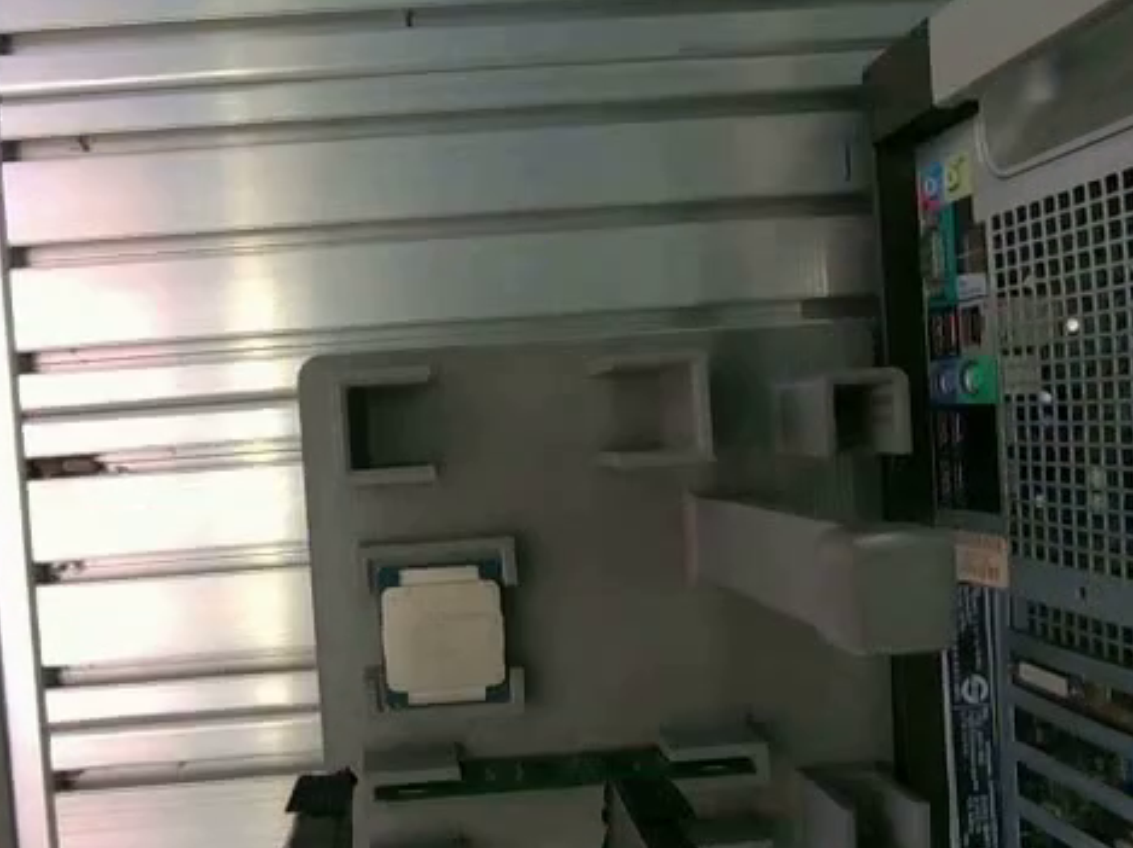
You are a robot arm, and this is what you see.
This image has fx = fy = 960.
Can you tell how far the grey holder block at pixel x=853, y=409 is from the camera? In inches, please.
The camera is 13.5 in from the grey holder block at pixel x=853, y=409.

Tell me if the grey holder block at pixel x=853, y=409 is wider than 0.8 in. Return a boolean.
True

